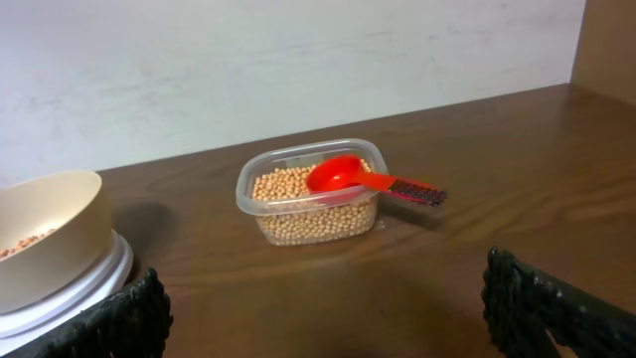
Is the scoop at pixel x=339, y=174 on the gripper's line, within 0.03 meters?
no

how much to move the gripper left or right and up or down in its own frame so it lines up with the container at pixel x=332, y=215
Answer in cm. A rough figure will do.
2 centimeters to the right / 10 centimeters down

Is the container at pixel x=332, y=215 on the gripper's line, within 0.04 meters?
no

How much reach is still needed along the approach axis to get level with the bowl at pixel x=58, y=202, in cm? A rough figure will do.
about 25 centimeters

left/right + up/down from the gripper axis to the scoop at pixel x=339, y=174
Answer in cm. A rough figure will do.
2 centimeters to the right / 7 centimeters down

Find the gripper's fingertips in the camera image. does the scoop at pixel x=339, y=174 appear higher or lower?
higher

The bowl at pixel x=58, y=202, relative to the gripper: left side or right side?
left

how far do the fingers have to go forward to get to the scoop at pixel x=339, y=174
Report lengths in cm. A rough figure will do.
about 24 centimeters

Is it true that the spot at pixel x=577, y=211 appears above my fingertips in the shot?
yes

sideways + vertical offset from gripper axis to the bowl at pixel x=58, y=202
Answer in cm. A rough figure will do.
30 centimeters to the left / 11 centimeters down

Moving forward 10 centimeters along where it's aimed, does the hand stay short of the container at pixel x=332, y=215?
yes

